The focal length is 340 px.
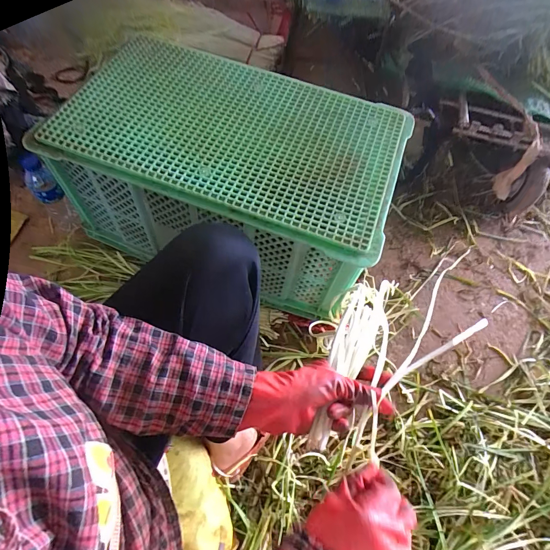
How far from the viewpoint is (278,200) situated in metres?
0.572

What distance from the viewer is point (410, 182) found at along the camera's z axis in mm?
997

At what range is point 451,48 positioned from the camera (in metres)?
0.948

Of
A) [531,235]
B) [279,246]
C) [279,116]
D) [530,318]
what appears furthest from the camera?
[531,235]

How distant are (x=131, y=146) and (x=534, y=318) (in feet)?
3.215

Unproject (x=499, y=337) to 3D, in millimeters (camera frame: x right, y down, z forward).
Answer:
(534, 148, 818)

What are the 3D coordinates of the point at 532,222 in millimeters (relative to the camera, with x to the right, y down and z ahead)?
(726, -148, 969)

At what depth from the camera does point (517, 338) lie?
2.681 ft

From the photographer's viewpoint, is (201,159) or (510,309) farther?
(510,309)

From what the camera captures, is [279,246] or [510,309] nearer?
[279,246]

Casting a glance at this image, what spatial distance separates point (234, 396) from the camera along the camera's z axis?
34.6 centimetres

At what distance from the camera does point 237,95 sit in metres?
0.661

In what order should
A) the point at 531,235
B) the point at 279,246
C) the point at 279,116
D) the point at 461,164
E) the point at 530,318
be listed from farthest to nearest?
the point at 461,164 > the point at 531,235 > the point at 530,318 > the point at 279,116 > the point at 279,246

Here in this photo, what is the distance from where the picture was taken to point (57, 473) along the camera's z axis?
0.655 feet

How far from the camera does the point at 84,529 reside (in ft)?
0.680

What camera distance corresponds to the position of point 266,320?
30.50 inches

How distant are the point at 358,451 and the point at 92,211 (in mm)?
687

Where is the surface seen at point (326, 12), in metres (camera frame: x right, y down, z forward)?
(0.152, -0.781, 1.024)

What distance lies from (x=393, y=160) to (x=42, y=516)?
0.651 meters

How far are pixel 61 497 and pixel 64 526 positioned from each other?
0.93 inches

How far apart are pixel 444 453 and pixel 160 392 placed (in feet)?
1.973

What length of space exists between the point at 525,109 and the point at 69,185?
1061mm

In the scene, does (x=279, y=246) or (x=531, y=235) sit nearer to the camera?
(x=279, y=246)
